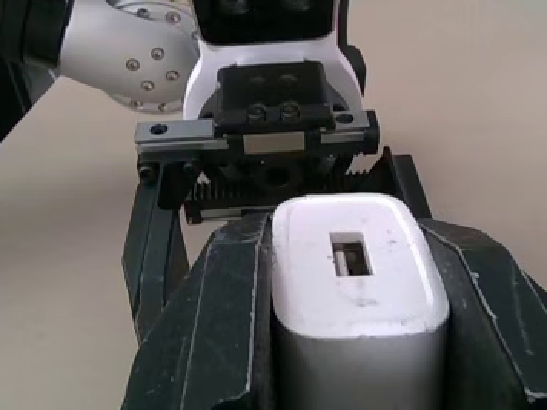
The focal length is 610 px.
**Question:** Report the point-to-point distance between the point at column 17, row 358 and the white charger at column 357, row 340. Reply in plain English.
**Answer:** Around 0.16 meters, point to point.

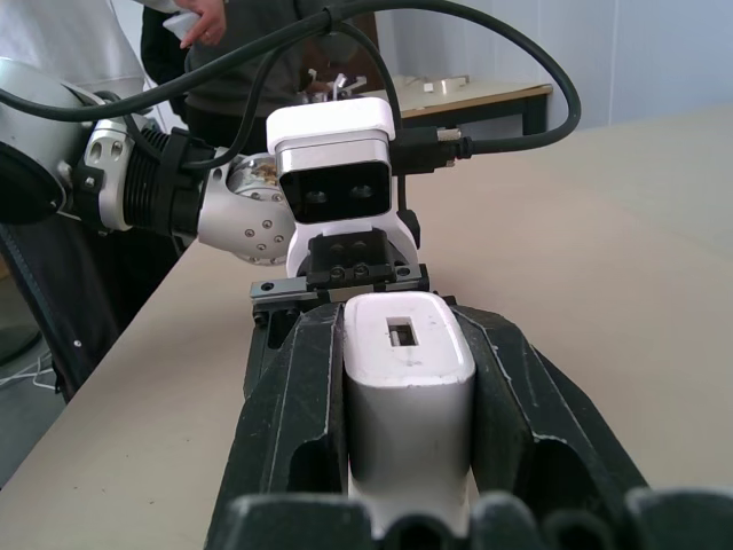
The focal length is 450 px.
**Question:** Report the point-to-point distance between the point at column 34, row 155 and the point at column 494, row 368. Reply in plain English.
**Answer:** Around 0.25 meters, point to point.

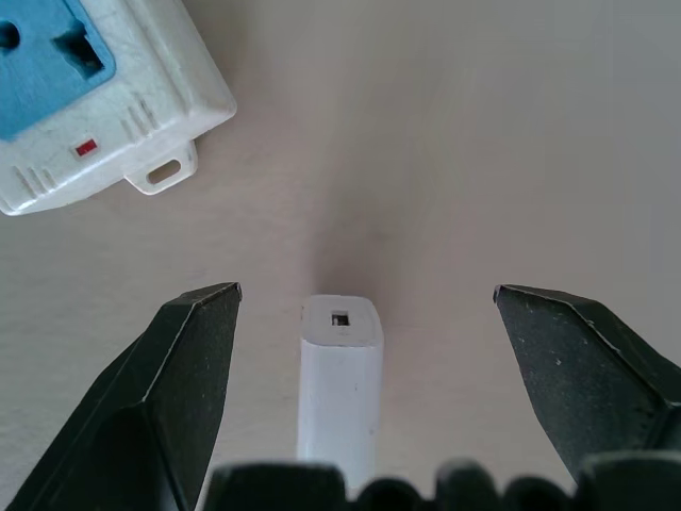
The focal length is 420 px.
**Question:** Report the point-to-point distance between the point at column 319, row 125 and the white charger at column 337, row 382. Reply in plain English.
**Answer:** Around 0.08 meters, point to point.

